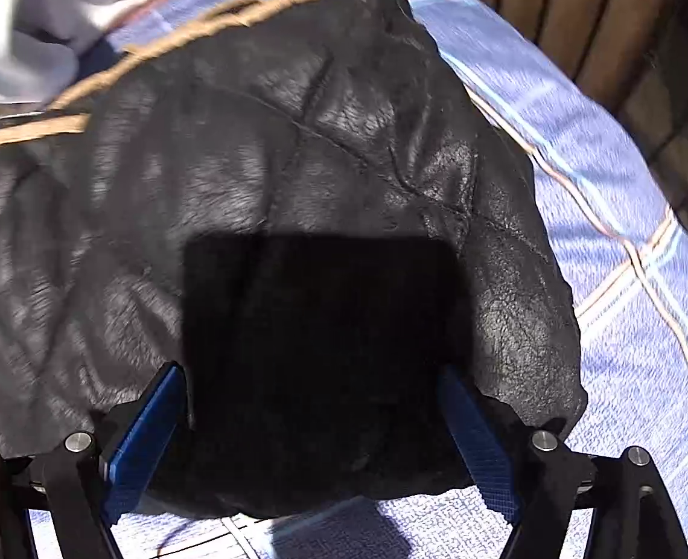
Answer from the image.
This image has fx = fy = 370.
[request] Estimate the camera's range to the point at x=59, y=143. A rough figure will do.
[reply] I'd estimate 14 centimetres.
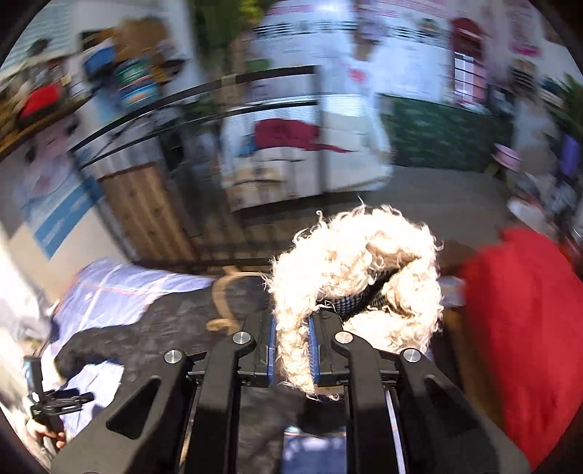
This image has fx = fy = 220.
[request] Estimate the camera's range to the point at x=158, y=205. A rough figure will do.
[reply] I'd estimate 95 centimetres.
